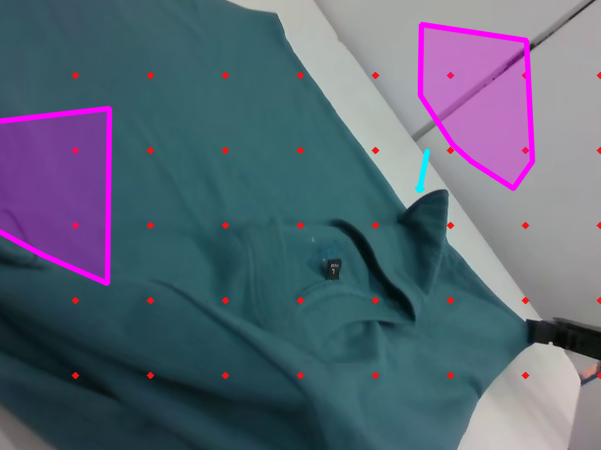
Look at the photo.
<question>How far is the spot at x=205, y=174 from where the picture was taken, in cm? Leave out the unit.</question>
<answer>38.7</answer>
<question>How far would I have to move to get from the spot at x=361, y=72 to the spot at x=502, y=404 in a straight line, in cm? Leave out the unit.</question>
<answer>54.0</answer>
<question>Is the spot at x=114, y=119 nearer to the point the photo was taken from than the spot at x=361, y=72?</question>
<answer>yes</answer>
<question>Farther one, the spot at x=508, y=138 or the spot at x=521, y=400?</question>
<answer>spot at x=508, y=138</answer>
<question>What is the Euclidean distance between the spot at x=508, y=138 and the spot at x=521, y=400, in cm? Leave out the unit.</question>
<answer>40.7</answer>
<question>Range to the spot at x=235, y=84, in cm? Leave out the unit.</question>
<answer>50.5</answer>
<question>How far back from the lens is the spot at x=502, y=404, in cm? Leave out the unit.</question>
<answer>54.0</answer>
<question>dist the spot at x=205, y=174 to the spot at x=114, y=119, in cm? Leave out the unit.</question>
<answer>6.6</answer>
